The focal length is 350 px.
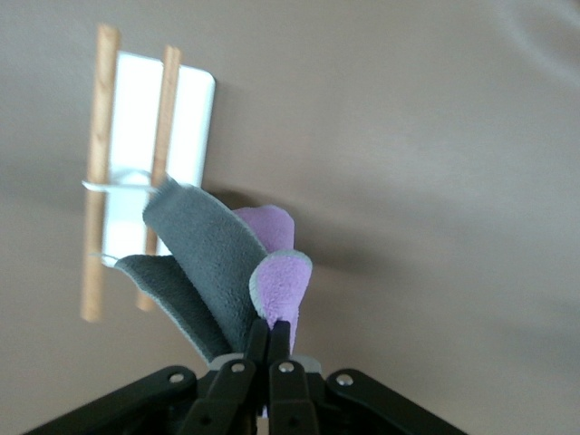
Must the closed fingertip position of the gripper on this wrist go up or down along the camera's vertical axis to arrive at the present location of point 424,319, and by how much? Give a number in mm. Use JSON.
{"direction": "down", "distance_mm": 80}

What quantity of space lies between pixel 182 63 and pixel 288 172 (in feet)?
0.55

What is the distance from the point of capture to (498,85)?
438 mm

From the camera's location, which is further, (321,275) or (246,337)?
(321,275)

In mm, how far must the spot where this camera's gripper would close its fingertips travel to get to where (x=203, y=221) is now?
107

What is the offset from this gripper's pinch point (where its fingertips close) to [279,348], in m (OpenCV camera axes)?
(0.005, -0.013, -0.028)

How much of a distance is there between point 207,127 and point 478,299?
1.463 ft

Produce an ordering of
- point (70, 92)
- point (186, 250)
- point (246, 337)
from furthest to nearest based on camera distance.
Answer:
point (70, 92) > point (186, 250) > point (246, 337)

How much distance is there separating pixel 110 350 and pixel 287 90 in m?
0.40

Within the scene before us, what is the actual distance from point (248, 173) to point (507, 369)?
50.7 centimetres

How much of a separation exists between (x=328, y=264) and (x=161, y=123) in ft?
0.88

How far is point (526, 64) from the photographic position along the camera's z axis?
1.432 ft

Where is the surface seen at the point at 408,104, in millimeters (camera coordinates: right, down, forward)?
(141, -143, 429)

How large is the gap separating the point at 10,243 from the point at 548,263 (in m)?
0.71

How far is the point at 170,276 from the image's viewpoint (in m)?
0.23

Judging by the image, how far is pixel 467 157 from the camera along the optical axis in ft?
1.50

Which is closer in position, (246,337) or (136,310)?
(246,337)

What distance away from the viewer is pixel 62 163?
39.1 cm

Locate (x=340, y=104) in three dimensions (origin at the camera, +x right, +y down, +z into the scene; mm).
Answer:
(56, -139, 418)

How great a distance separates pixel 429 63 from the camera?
0.42 m

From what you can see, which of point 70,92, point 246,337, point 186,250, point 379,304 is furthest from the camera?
point 379,304

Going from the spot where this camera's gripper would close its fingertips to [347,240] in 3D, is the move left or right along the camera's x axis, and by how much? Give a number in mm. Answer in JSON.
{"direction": "right", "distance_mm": 82}

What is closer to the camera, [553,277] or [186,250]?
[186,250]

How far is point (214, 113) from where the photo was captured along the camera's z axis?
0.40 m

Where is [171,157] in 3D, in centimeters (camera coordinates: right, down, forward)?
(-13.7, -7.3, 39.6)

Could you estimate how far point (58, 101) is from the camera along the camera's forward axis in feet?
1.23

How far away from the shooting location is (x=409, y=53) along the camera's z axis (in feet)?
1.36
